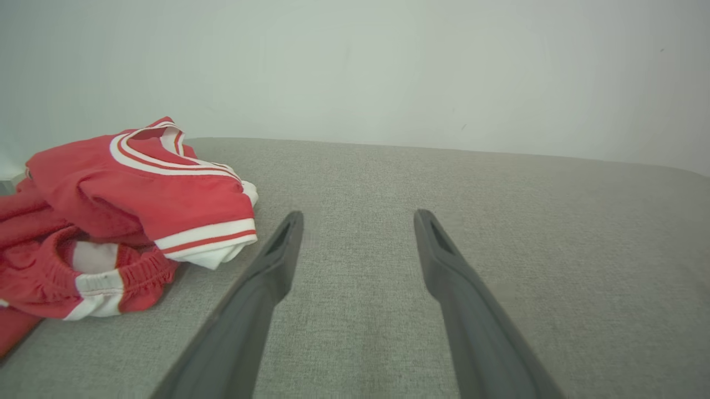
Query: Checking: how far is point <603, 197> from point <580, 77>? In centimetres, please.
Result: Close to 39 cm.
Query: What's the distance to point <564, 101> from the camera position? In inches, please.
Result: It's 23 in away.
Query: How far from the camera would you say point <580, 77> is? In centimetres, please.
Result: It's about 56 cm away.
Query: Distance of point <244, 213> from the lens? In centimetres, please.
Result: Somewhere near 19 cm.
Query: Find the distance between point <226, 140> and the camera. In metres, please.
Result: The depth is 0.45 m.
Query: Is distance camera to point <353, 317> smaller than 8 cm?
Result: no
